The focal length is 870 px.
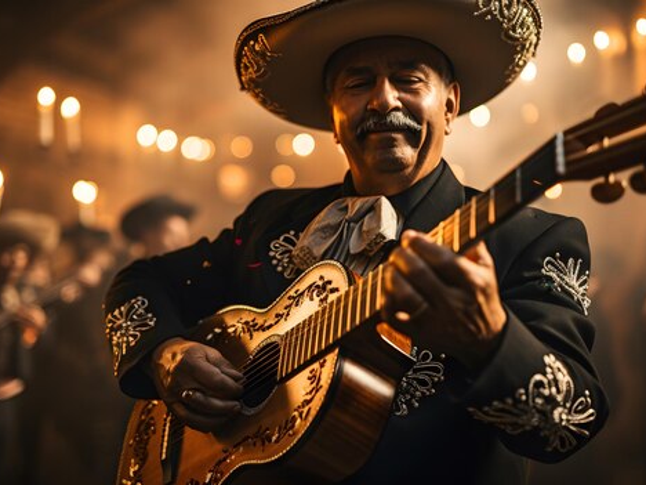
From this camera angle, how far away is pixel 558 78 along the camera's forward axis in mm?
3506

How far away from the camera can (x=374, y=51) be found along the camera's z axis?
179 centimetres

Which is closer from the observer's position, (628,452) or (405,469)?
(405,469)

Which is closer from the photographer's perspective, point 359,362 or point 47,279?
point 359,362

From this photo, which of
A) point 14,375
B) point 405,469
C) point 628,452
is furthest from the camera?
point 14,375

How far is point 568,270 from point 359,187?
530 mm

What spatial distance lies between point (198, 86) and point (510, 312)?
3493 millimetres

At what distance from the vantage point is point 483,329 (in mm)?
1174

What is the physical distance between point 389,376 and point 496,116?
2.48 meters

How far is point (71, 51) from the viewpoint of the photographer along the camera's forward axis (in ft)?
14.2

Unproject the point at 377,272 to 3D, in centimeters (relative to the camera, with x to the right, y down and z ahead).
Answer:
(8, 4, 129)

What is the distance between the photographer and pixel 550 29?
349 centimetres

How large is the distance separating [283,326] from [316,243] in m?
0.24

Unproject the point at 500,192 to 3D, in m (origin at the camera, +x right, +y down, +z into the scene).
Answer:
(0.23, -0.06, 1.14)

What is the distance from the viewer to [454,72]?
6.21 ft

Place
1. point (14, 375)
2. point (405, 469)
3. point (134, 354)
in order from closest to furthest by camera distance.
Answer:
1. point (405, 469)
2. point (134, 354)
3. point (14, 375)

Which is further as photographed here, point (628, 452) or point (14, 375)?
point (14, 375)

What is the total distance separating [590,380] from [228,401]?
1.98 feet

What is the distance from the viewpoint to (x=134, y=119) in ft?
14.6

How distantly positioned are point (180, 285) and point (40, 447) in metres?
2.19

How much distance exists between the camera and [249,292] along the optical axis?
183 centimetres

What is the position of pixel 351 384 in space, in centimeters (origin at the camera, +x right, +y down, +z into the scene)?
(4, 21, 130)

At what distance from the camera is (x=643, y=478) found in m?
2.86
